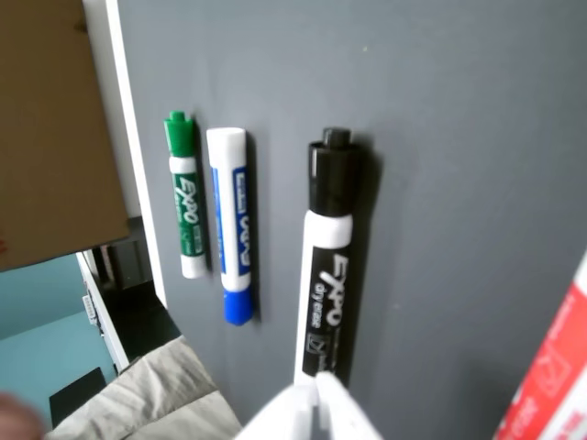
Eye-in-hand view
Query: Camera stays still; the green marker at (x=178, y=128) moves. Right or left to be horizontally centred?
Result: right
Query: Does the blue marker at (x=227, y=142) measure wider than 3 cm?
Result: no
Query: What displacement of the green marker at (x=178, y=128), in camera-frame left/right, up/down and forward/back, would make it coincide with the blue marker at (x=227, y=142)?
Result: 3.9 cm to the right, then 2.0 cm down, then 4.5 cm back
